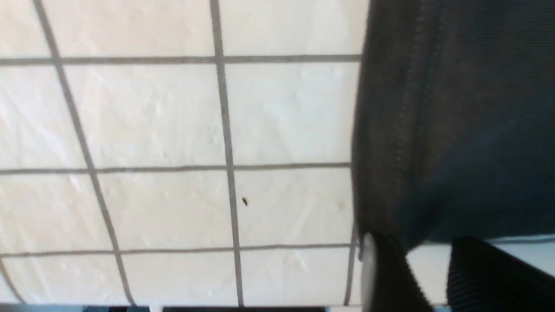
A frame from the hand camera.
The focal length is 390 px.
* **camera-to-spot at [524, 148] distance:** 13 centimetres.
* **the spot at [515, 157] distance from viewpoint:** 13 centimetres.
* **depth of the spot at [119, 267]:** 17 centimetres.
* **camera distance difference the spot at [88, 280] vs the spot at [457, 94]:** 5 centimetres.
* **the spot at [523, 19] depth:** 11 centimetres.
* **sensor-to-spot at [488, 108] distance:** 12 centimetres.
